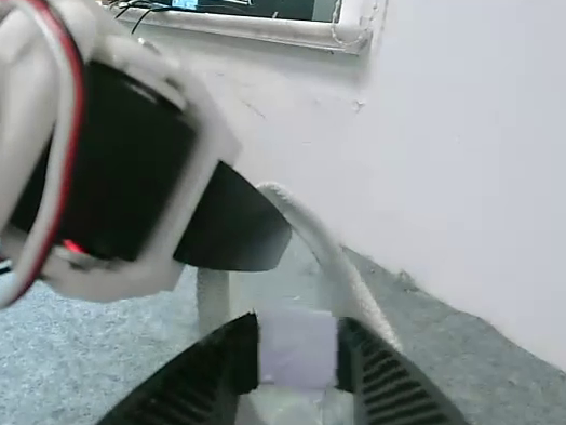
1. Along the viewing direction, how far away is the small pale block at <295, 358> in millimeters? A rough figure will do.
114 millimetres.
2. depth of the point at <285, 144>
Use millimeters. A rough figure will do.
731 millimetres.
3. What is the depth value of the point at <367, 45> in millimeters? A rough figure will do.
592 millimetres.
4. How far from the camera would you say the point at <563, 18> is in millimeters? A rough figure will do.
413 millimetres.
